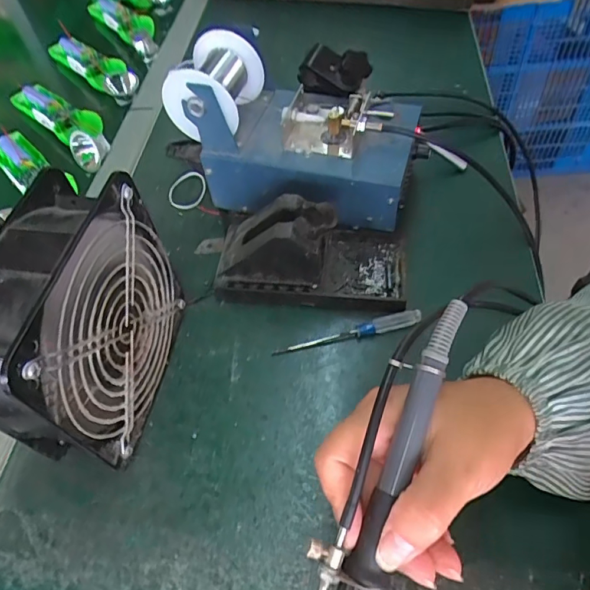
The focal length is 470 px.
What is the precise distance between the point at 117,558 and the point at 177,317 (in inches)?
6.92

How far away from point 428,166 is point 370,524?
35.9 centimetres

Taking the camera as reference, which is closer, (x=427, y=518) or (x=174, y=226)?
(x=427, y=518)

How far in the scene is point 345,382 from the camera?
35.6 centimetres

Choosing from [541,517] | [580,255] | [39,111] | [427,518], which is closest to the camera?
[427,518]

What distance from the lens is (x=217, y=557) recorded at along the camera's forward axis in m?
0.290

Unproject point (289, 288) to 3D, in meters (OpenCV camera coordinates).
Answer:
(-0.005, -0.005, 0.389)

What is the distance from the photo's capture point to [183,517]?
12.00 inches

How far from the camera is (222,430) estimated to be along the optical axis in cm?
33.5

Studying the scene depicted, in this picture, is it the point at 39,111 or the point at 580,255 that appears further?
the point at 580,255

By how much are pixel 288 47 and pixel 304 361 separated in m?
0.633

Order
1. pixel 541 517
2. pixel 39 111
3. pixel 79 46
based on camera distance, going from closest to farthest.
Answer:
pixel 541 517
pixel 39 111
pixel 79 46

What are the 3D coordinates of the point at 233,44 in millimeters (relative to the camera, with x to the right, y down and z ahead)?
(-53, -218, 407)

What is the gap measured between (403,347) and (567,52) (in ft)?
4.252

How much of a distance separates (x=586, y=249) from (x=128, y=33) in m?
1.068

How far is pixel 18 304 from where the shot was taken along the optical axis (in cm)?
23.5

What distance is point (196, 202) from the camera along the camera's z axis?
476 millimetres

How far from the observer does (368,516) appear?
210mm

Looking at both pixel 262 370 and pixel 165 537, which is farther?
pixel 262 370

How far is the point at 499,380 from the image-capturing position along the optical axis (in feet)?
0.814

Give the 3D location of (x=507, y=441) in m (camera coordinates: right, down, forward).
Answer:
(0.102, 0.070, 0.224)

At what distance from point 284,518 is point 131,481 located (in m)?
0.108

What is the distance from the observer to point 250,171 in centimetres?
41.1
